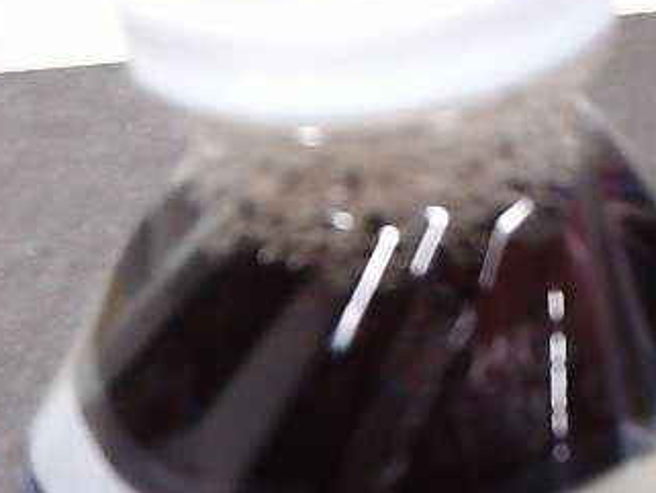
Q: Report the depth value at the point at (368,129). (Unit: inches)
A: 12.0
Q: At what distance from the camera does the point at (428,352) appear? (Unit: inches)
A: 5.6
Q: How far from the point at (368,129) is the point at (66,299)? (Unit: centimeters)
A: 18.7
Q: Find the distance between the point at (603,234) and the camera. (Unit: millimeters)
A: 237
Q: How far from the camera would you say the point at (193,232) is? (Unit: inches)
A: 9.6
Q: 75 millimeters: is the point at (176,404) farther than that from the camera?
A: Yes
